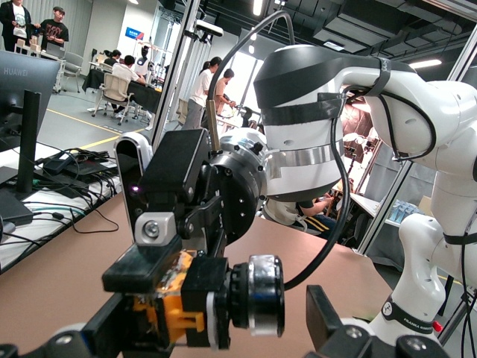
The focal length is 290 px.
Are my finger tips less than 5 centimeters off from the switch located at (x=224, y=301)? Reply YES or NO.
YES.
